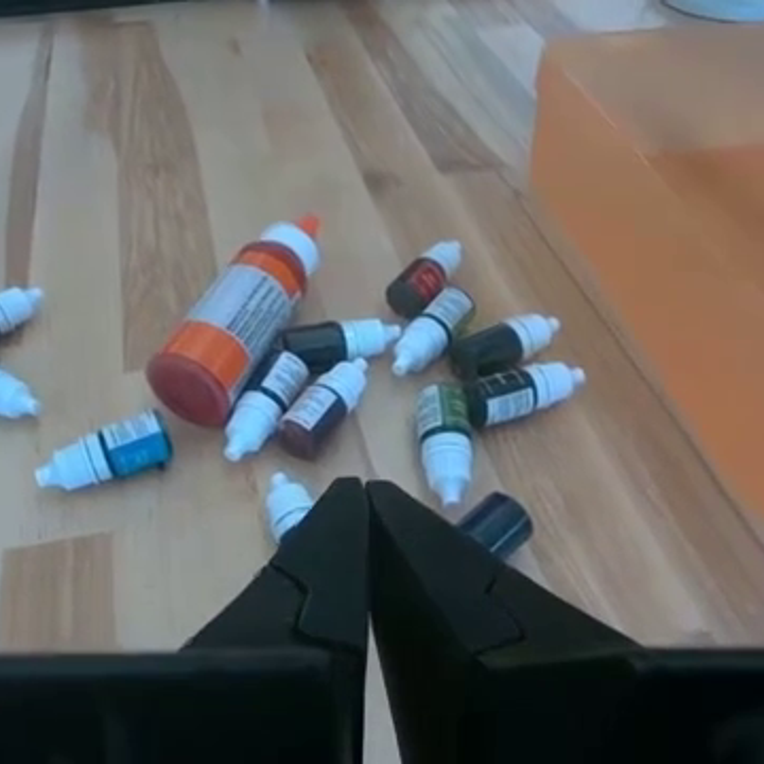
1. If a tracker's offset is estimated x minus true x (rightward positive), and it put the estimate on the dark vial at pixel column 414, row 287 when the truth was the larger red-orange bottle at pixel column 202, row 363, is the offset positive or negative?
positive
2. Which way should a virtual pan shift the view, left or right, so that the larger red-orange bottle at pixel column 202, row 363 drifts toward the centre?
left
